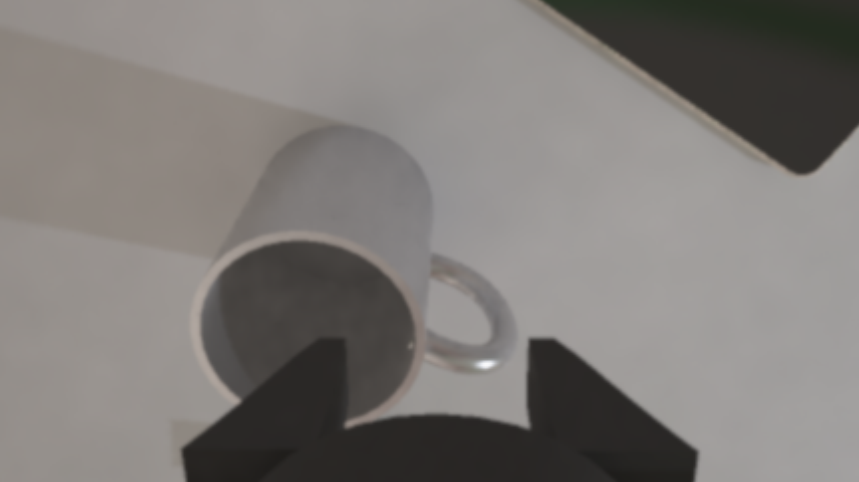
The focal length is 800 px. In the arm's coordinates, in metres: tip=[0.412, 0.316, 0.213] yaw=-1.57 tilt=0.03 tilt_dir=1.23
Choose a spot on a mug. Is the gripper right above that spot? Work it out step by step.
Mug: pixel (335, 285)
Spot straight below the gripper: (444, 137)
Error right in the image ≈ -0.046 m
Error up in the image ≈ -0.066 m
Image right, in the arm's axes = (cos(yaw), sin(yaw)) = (cos(-1.57), sin(-1.57)) = (0.001, -1.000)
Image up, in the arm's axes = (-sin(yaw), cos(yaw)) = (1.000, 0.001)
Move = error right · image right + error up · image up = -0.046 · (0.001, -1.000) + (-0.066) · (1.000, 0.001) = (-0.066, 0.046) m
Target = tip + move = (0.412, 0.316) + (-0.066, 0.046) = (0.346, 0.362) m
Distance to move = √((-0.066)² + 0.046²) = 0.080 m
Lined up (within 0.02 m)? 0.080 ≥ 0.02, so no
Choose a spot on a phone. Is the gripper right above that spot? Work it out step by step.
Phone: pixel (716, 0)
Spot straight below the gripper: (444, 137)
Error right in the image ≈ 0.098 m
Error up in the image ≈ 0.056 m
Image right, in the arm's axes = (cos(yaw), sin(yaw)) = (cos(-1.57), sin(-1.57)) = (0.001, -1.000)
Image up, in the arm's axes = (-sin(yaw), cos(yaw)) = (1.000, 0.001)
Move = error right · image right + error up · image up = 0.098 · (0.001, -1.000) + 0.056 · (1.000, 0.001) = (0.056, -0.098) m
Target = tip + move = (0.412, 0.316) + (0.056, -0.098) = (0.468, 0.218) m
Distance to move = √(0.056² + (-0.098)²) = 0.113 m
Lined up (within 0.02 m)? 0.113 ≥ 0.02, so no
